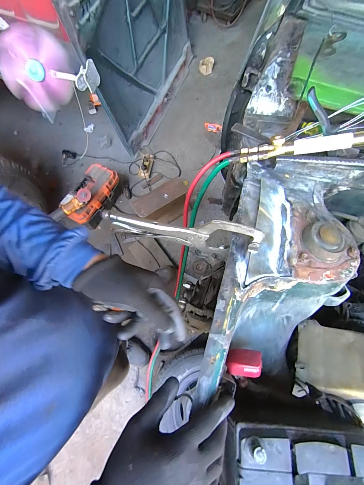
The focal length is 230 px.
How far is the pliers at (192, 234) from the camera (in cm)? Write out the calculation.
Edges: (113, 228), (263, 239)
Physical size across the line of sight ≈ 25.8 cm
Size in the image = √((263 − 113)² + (239 − 228)²) = 150 px
Depth = focal length × physical size ÷ size in the image = 230 × 25.8 ÷ 150 = 39.6 cm
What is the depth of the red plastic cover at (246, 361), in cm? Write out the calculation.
Edges: (225, 363), (262, 363)
Physical size across the line of sight ≈ 6.6 cm
Size in the image = 262 − 225 = 37 px
Depth = focal length × physical size ÷ size in the image = 230 × 6.6 ÷ 37 = 41.0 cm
